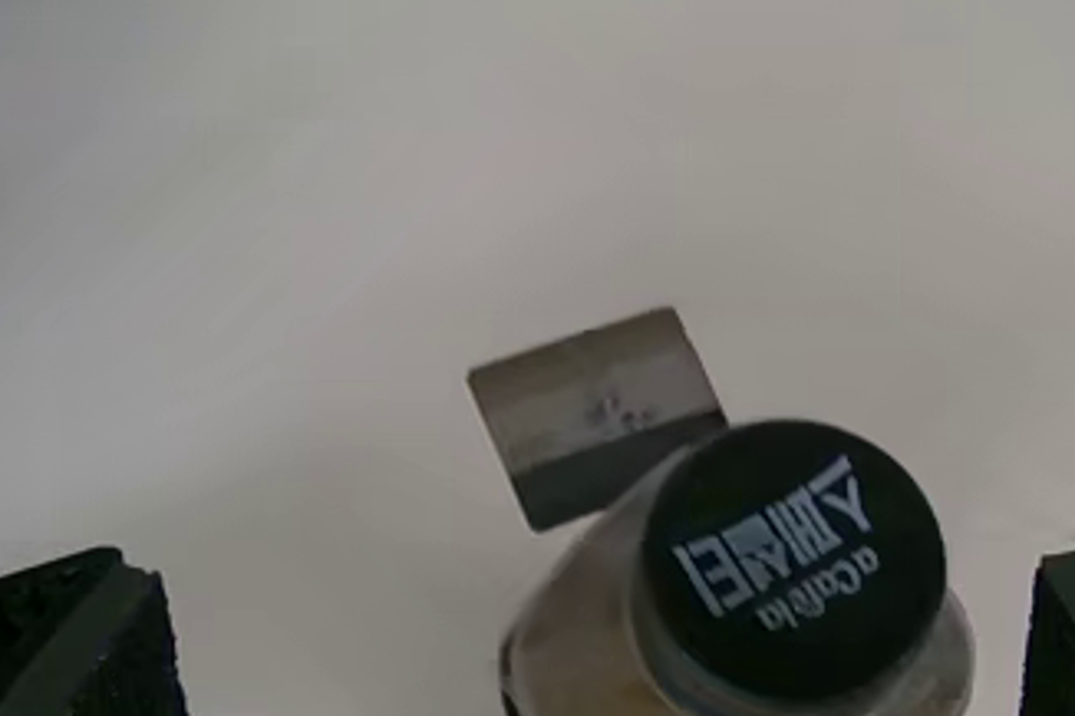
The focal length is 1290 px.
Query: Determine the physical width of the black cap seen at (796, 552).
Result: About 3.7 cm across.
